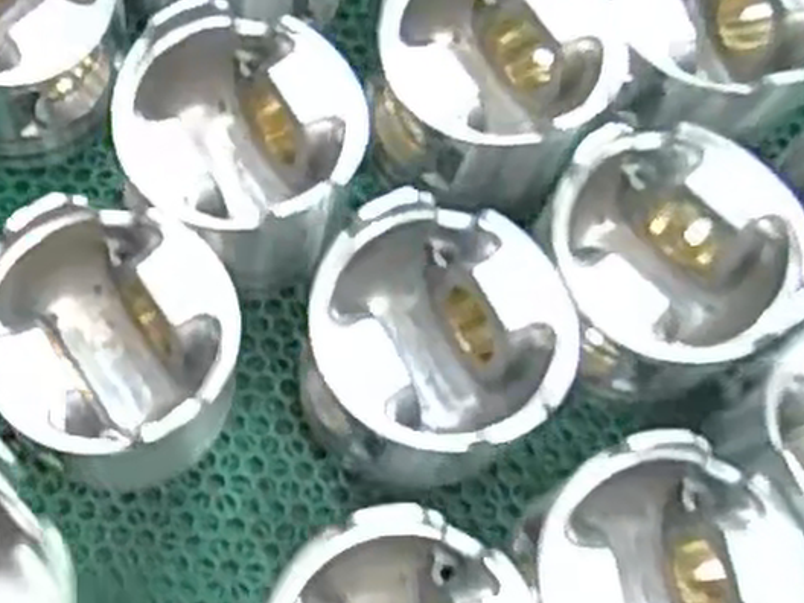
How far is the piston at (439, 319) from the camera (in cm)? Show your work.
Opposite edges: (410, 187), (410, 490)
Actual span ~ 14.0 cm
Span in the image = 490 - 187 = 303 px
Focal length ~ 1160 px
Depth = focal length * actual span / span in the image = 1160 * 14.0 / 303 = 53.6 cm
